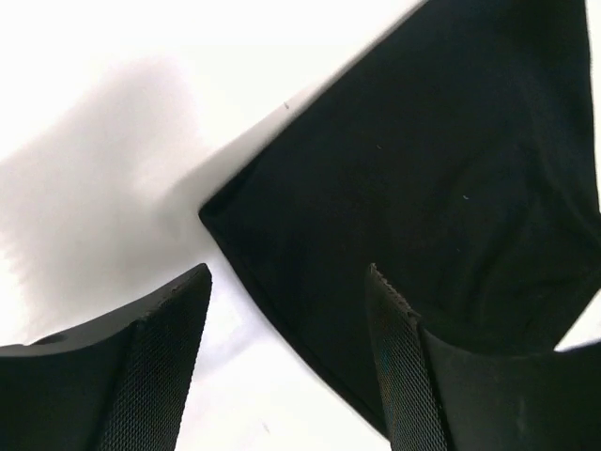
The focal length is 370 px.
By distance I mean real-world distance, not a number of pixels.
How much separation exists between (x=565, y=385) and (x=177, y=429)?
0.11m

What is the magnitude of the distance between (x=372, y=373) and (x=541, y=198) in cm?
20.5

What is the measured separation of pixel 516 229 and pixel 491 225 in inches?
1.28

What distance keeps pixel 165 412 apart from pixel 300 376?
0.12 meters

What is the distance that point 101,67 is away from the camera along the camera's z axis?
0.14 meters

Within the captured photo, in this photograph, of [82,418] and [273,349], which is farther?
[273,349]

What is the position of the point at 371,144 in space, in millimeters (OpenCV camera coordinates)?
(40, -48, 209)

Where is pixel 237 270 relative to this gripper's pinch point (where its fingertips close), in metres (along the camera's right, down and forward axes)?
(-0.025, 0.003, 0.031)

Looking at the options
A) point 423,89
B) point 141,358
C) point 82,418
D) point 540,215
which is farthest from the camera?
point 540,215

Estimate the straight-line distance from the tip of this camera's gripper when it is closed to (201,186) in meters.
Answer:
0.06

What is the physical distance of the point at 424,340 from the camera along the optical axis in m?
0.08

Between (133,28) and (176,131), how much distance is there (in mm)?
41

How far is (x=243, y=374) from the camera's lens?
0.19m

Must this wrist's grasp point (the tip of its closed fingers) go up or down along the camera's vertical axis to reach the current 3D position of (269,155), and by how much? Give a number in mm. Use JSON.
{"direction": "up", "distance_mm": 52}

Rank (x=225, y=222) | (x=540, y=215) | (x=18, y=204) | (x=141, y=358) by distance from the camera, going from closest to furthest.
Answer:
(x=141, y=358) < (x=18, y=204) < (x=225, y=222) < (x=540, y=215)

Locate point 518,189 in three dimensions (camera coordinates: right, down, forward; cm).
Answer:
(17.1, -3.1, 28.7)

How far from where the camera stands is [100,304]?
5.99 inches

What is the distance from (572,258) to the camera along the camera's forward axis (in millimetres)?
348

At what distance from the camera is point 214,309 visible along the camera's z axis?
0.18 meters

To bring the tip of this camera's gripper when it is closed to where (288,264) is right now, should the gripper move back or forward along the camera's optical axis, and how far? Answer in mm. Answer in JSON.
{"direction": "forward", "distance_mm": 45}

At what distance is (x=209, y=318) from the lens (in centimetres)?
17.8

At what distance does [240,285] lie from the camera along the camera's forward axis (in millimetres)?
183

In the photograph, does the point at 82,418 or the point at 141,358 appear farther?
the point at 141,358

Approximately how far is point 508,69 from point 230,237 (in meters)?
0.23

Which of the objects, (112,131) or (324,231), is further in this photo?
(324,231)

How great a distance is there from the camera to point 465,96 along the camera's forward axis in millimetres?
242

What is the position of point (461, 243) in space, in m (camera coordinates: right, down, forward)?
(0.115, 0.011, 0.262)
